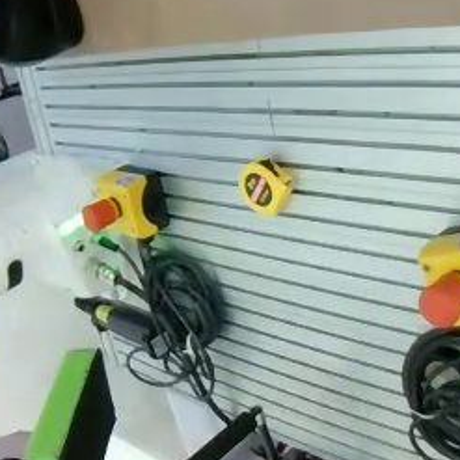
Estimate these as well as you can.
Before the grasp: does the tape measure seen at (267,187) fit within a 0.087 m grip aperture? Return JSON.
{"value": true}
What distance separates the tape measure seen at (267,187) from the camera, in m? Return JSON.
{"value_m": 0.730}
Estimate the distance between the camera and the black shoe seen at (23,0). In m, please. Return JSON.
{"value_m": 0.577}
